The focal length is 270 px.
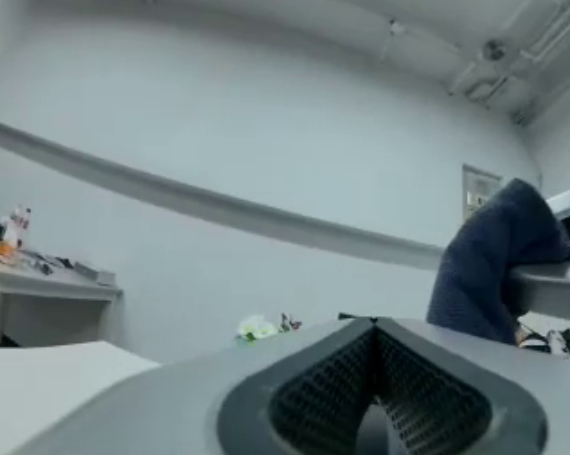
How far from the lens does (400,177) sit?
189.2 centimetres

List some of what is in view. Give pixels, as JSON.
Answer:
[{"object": "cloth", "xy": [493, 261]}]

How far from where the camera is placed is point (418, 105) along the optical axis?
2062mm

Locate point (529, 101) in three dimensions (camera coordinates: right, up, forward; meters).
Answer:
(2.498, 1.303, 1.880)

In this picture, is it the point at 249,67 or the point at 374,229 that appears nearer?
the point at 374,229

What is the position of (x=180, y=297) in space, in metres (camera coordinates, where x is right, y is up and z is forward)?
(-0.660, -0.440, 1.765)

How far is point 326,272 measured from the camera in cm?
181.8

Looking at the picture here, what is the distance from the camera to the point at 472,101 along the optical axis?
6.957ft

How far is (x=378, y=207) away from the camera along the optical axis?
1835mm

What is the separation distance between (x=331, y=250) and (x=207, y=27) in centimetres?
222.2

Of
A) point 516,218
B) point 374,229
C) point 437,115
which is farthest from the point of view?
point 437,115

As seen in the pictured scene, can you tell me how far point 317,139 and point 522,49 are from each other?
2.071m

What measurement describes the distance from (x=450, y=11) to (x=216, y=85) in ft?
6.663

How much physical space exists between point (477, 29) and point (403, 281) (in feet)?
7.419

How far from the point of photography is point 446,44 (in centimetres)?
166.4

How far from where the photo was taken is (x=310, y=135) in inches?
76.21

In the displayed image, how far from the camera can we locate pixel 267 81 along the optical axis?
6.657 ft

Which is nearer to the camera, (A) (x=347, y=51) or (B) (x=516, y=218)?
(B) (x=516, y=218)
